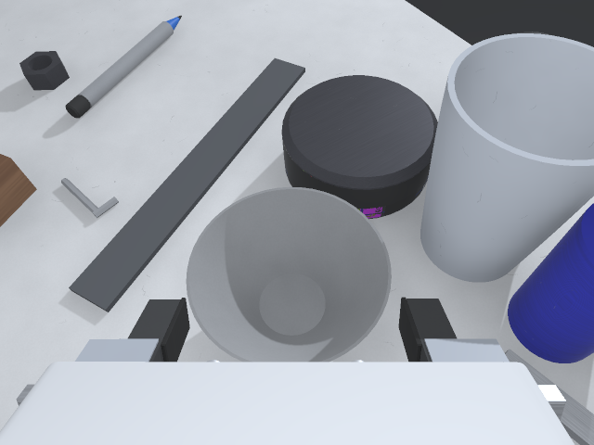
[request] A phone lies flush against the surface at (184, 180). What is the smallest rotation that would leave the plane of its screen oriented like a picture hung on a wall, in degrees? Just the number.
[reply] 90
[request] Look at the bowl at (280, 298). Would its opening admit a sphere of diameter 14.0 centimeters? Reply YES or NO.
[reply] NO
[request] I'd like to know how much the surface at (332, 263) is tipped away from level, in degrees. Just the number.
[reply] 54
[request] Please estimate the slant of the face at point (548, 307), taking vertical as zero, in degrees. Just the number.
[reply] 0
